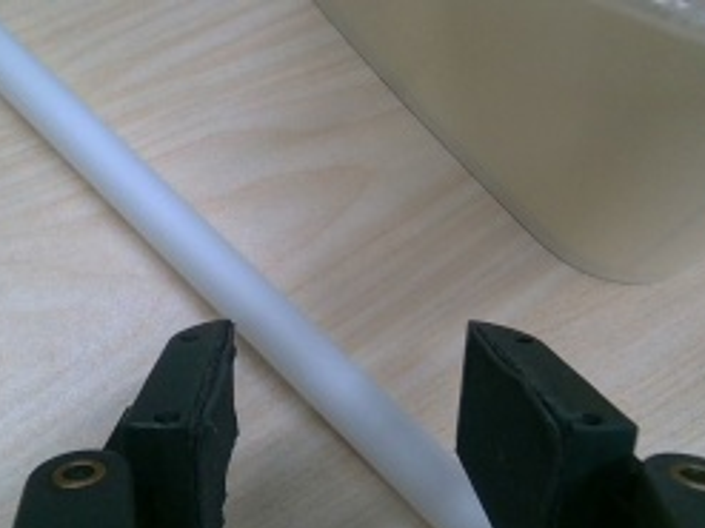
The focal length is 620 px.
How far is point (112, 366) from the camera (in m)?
0.128
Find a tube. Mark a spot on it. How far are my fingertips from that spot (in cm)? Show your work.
Where the fingertips would meet: pixel (349, 383), depth ≈ 11.4 cm
Tube: pixel (264, 306), depth ≈ 12.9 cm
Forward = object depth - fingertip depth = 12.9 - 11.4 = 1.5 cm
Right of the fingertips ≈ -1.6 cm
Down from the fingertips ≈ -1.5 cm
Distance = sqrt(forward^2 + right^2 + down^2) = sqrt(1.5^2 + (-1.6)^2 + (-1.5)^2) = 2.7 cm
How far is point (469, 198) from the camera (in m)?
0.153
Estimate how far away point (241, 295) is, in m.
0.130
